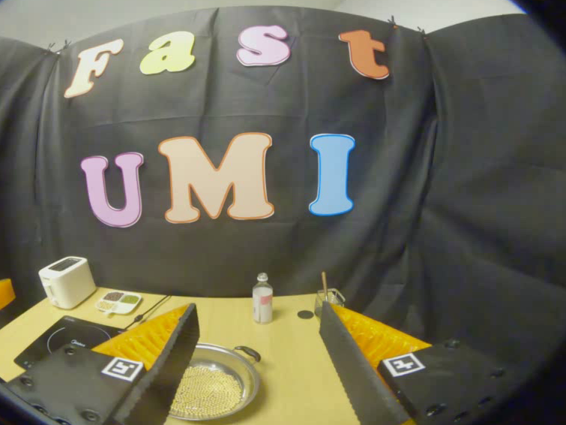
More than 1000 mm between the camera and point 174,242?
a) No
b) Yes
a)
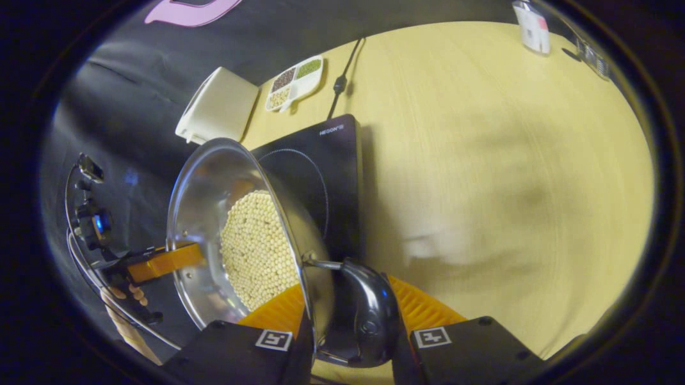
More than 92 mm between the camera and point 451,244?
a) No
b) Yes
b)
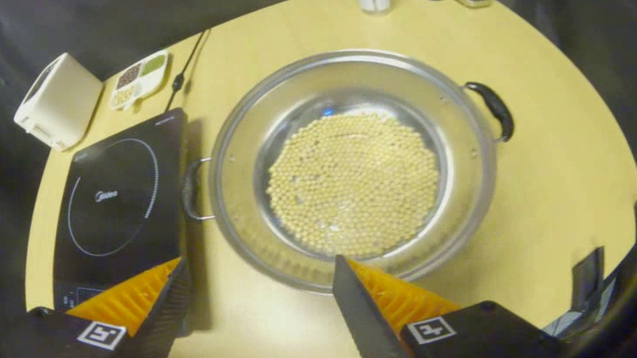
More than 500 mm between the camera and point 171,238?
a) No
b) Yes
a)
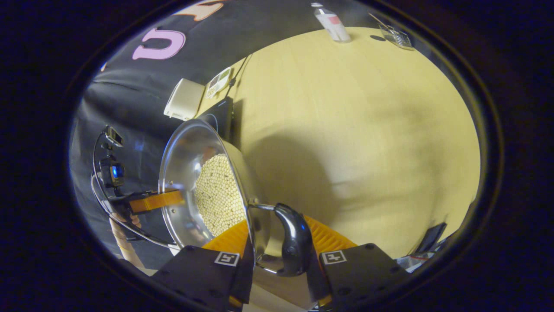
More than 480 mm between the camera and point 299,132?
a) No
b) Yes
a)
